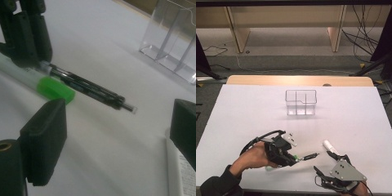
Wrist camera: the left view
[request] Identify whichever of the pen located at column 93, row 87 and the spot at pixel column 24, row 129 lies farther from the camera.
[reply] The pen located at column 93, row 87.
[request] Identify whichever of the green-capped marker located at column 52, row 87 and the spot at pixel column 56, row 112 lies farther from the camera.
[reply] The green-capped marker located at column 52, row 87.
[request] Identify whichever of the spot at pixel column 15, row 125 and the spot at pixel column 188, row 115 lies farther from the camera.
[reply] The spot at pixel column 15, row 125.
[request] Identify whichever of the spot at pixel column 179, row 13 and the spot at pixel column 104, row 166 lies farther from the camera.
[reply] The spot at pixel column 179, row 13.
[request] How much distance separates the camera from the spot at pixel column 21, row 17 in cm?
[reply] About 13.2 centimeters.
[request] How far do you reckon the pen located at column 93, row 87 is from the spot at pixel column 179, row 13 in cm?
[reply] About 22.8 centimeters.
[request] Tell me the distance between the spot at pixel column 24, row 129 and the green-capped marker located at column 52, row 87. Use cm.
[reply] About 14.1 centimeters.
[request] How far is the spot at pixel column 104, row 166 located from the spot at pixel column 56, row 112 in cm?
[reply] About 10.4 centimeters.
